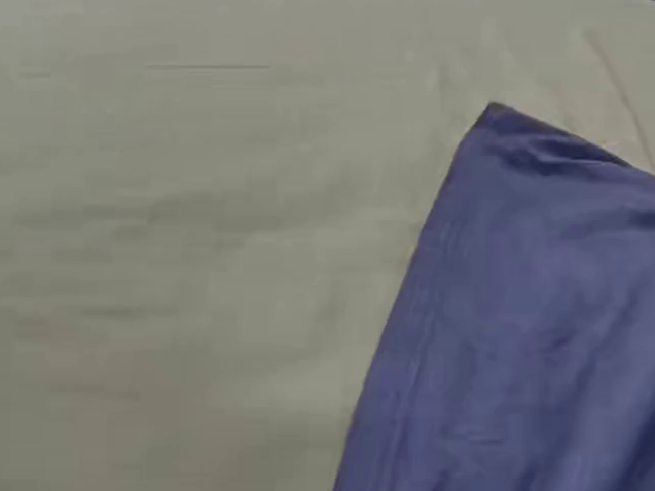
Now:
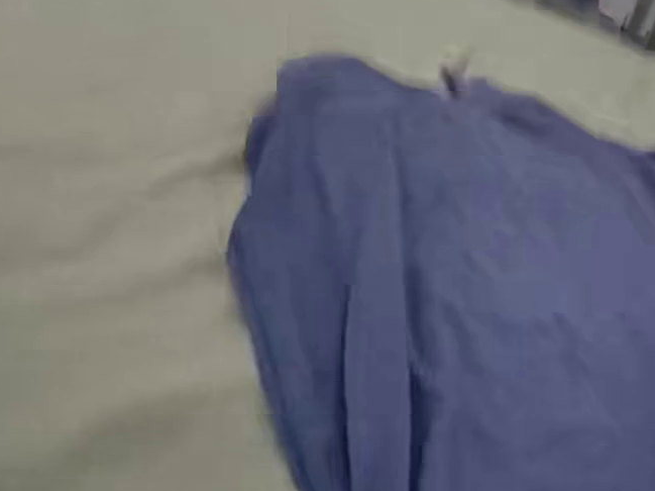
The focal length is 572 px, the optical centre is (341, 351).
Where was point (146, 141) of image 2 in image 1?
[342, 191]
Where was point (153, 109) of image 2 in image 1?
[331, 147]
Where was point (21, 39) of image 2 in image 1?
[134, 67]
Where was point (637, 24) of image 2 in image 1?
out of view
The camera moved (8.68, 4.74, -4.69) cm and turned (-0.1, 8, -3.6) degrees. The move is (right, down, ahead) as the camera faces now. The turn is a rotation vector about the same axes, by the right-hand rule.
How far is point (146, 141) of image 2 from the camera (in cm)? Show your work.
Match in image 1: (342, 191)
Lens distortion: too large to triangulate
Depth by eye ≈ 32.8 cm
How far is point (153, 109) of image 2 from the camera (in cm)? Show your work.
Match in image 1: (331, 147)
Lens distortion: too large to triangulate
Depth by eye ≈ 35.9 cm
